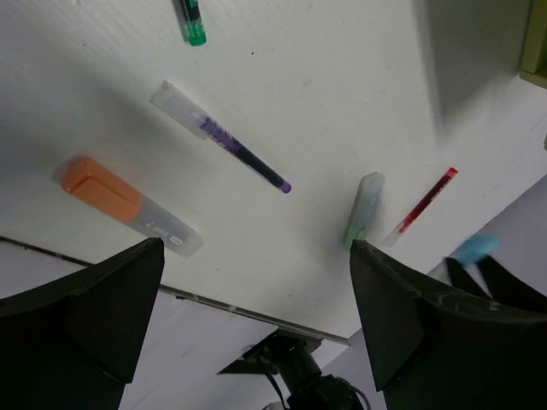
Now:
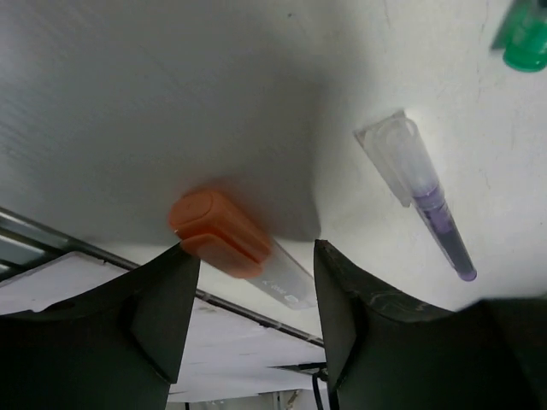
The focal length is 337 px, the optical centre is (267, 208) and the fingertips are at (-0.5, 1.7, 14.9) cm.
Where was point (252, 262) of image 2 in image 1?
[130, 204]
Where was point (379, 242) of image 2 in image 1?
[210, 175]
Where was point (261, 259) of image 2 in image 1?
[136, 201]
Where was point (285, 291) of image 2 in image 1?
[168, 233]
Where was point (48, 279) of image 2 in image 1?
out of view
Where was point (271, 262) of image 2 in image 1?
[144, 205]
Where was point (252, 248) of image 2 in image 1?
[125, 192]
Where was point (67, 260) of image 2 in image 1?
out of view
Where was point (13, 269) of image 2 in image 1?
out of view
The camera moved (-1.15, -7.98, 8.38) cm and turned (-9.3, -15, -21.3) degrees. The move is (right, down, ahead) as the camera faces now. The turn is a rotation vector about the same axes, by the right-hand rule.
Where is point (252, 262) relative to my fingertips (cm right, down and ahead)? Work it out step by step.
Match in image 1: (130, 204)
Lens distortion: small
Without the rotation = (130, 204) rotated by (9.3, 15, 21.3) degrees = (241, 120)
Disparity in y = 120 - 262 = -142 px
Pixels from centre = 120 - 208 = -88 px
Depth = (focal length * move down - pixels from centre * move ahead) / disparity = (337 * (-7.98) - (-88) * 8.38) / (-142) = (-2689.26 - (-737.44)) / (-142) = -1951.82 / (-142) = 13.7 cm
Right of the camera = (x - centre x) * depth / focal length = (252 - 267) * 13.7 / 337 = -0.6 cm
Down from the camera = (y - centre y) * depth / focal length = (262 - 208) * 13.7 / 337 = 2.2 cm
Offset = (right, down, depth) - fingertips = (-0.6, 2.2, 13.7) - (-0.5, 1.7, 14.9) = (-0.1, 0.5, -1.2) cm
Would the fingertips close on that exact spot? yes
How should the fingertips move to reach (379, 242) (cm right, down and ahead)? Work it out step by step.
Match in image 1: (210, 175)
Lens distortion: small
Without the rotation = (210, 175) rotated by (9.3, 15, 21.3) degrees = (323, 117)
Disparity in y = 117 - 242 = -125 px
Pixels from centre = 117 - 208 = -91 px
Depth = (focal length * move down - pixels from centre * move ahead) / disparity = (337 * (-7.98) - (-91) * 8.38) / (-125) = (-2689.26 - (-762.58)) / (-125) = -1926.68 / (-125) = 15.4 cm
Right of the camera = (x - centre x) * depth / focal length = (379 - 267) * 15.4 / 337 = 5.1 cm
Down from the camera = (y - centre y) * depth / focal length = (242 - 208) * 15.4 / 337 = 1.6 cm
Offset = (right, down, depth) - fingertips = (5.1, 1.6, 15.4) - (-0.5, 1.7, 14.9) = (5.6, -0.1, 0.5) cm
Would the fingertips close on that exact spot? no
